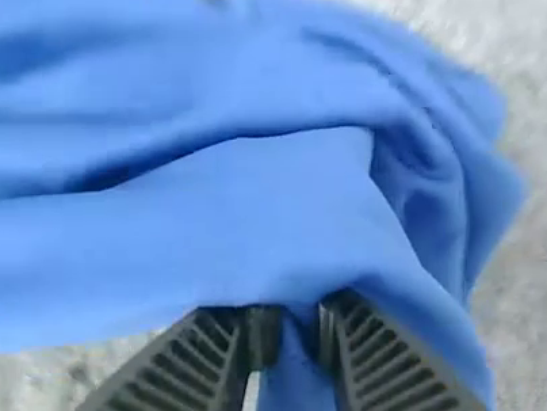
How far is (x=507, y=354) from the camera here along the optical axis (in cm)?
23.5

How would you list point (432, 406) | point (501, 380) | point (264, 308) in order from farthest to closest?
point (501, 380)
point (264, 308)
point (432, 406)

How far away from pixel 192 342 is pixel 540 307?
174 millimetres

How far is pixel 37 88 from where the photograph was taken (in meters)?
0.187

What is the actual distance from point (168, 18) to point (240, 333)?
11.4 centimetres

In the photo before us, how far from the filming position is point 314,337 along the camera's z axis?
130 millimetres

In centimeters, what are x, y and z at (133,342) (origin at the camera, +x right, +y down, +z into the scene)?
(-4.9, 4.8, 22.2)

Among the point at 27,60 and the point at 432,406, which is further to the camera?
the point at 27,60

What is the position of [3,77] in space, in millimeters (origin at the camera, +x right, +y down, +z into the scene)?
(-80, -38, 192)

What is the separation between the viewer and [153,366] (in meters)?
0.102

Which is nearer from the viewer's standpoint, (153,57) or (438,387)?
(438,387)

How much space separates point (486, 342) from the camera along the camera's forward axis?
0.769ft

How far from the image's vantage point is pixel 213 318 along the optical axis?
0.118m

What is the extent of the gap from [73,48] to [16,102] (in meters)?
0.023

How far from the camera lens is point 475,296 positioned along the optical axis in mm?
234

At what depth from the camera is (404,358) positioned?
102mm

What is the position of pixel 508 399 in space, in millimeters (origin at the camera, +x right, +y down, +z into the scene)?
(92, 76, 235)

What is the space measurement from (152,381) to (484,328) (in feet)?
0.555

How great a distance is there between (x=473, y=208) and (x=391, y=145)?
0.036 meters

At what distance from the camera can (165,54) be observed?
18.9cm

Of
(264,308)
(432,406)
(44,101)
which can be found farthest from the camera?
(44,101)

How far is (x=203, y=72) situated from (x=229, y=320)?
93mm

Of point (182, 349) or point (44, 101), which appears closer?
point (182, 349)
